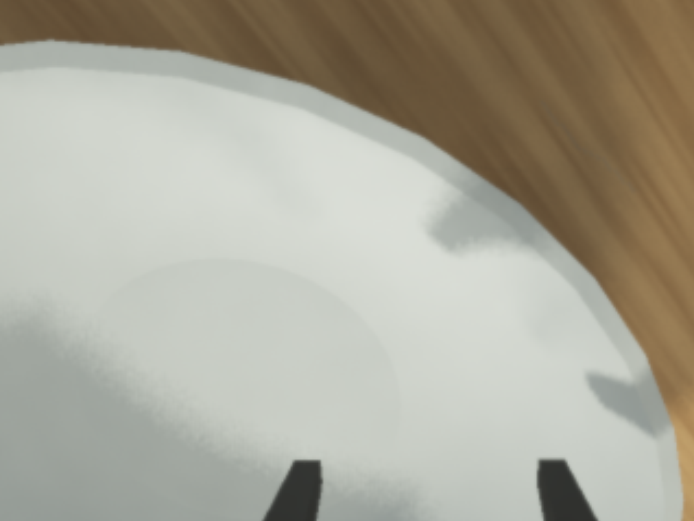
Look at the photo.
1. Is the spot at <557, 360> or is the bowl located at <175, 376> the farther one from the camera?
bowl located at <175, 376>
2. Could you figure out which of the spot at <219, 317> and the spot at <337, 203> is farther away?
spot at <219, 317>
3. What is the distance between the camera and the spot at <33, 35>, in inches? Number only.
5.5
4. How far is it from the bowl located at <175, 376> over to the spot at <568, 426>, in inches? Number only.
3.5
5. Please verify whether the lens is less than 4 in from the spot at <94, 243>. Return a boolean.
false
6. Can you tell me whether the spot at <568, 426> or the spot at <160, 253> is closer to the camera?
spot at <568, 426>
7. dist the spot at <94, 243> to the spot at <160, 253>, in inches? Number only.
0.5
